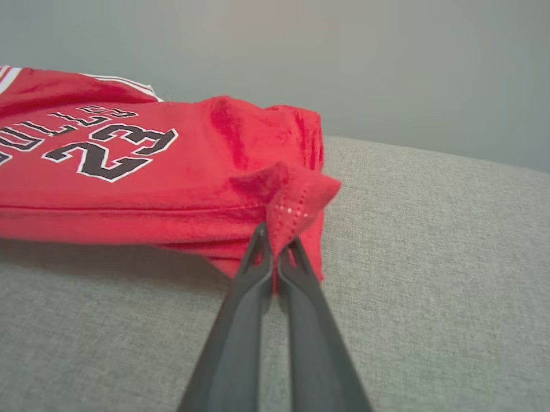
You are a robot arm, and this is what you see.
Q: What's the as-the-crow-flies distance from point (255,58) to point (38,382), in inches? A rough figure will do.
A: Around 18 inches.
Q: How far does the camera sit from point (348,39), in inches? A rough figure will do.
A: Around 15 inches.
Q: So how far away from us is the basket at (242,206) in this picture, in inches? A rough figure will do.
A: The camera can't see the basket from here.
